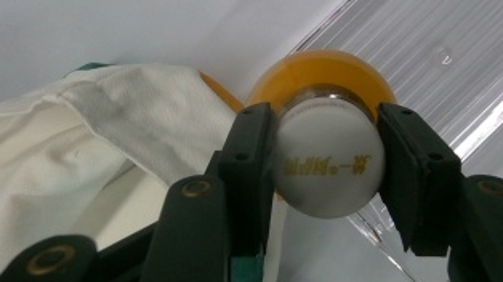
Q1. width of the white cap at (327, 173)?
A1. I'd say 28 mm.

